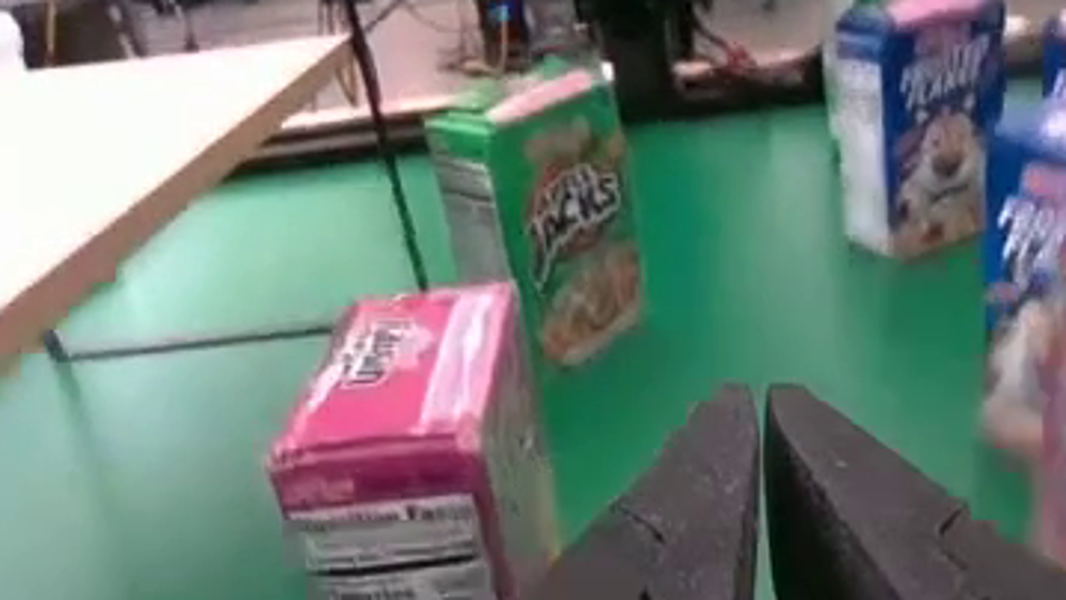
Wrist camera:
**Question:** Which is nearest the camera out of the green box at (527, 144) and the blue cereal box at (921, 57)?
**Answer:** The green box.

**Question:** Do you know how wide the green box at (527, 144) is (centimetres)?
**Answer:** 8.1cm.

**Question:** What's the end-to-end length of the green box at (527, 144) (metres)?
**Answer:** 0.128m.

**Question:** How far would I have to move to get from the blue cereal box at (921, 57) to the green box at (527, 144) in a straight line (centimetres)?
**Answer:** 19.6cm.

